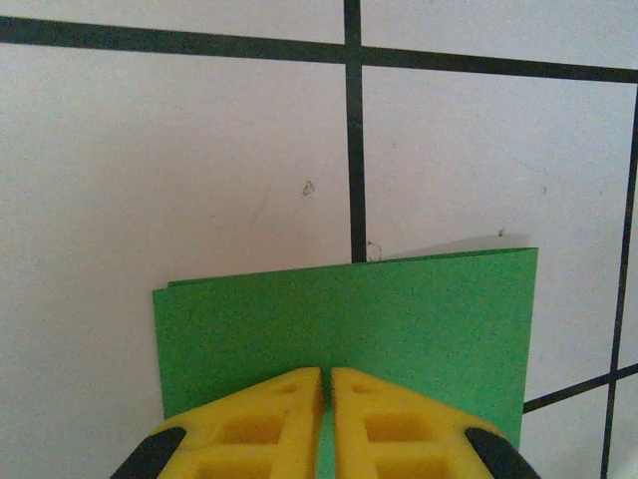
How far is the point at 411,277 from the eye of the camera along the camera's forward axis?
96 millimetres

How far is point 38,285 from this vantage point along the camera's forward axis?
6.9 centimetres

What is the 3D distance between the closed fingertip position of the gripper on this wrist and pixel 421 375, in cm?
2.7

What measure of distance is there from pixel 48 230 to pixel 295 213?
0.046 meters

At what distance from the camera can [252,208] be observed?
8.1 cm

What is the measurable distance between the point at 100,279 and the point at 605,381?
0.529 feet

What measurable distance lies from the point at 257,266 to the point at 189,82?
38 millimetres

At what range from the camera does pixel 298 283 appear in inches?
3.39

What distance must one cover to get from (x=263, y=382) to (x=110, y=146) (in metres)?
0.054

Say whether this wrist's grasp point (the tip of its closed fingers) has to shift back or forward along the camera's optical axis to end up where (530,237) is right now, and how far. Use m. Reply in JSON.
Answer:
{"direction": "forward", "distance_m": 0.019}

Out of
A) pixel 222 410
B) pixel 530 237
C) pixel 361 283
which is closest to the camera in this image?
pixel 222 410

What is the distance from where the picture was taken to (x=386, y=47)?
0.287 feet

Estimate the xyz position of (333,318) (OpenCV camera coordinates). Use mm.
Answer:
(4, 18, 90)

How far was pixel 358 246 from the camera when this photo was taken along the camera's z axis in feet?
0.302

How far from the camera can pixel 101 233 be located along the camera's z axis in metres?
0.072

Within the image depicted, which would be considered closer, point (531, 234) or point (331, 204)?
point (331, 204)

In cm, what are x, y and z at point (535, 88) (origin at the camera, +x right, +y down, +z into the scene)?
(5.9, -4.1, 10.5)

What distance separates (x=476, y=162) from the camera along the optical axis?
10.1 cm

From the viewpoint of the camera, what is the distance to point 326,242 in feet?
0.291

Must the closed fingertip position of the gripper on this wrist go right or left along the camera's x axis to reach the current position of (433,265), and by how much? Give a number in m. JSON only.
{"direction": "right", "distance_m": 0.027}

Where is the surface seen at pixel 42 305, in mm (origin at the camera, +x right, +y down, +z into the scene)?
(-49, 11, 70)

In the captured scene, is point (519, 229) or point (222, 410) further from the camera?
point (519, 229)

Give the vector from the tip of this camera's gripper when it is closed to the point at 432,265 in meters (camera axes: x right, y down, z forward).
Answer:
(0.027, -0.028, 0.003)

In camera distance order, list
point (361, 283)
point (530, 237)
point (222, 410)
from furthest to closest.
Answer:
point (530, 237)
point (361, 283)
point (222, 410)

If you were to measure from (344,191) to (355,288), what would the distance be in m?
0.022

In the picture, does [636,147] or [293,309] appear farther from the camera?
[636,147]
